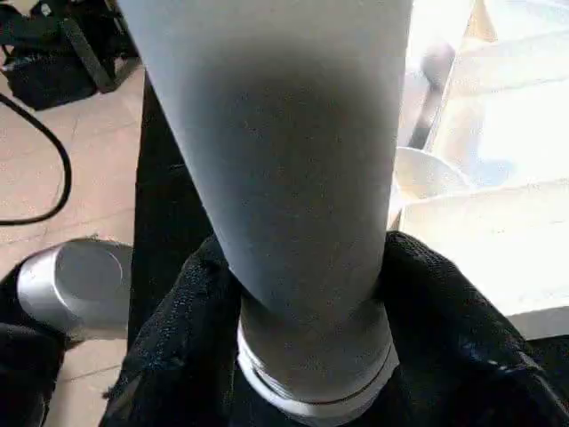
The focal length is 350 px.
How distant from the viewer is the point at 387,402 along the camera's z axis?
16.6cm

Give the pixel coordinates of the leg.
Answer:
[284,160]
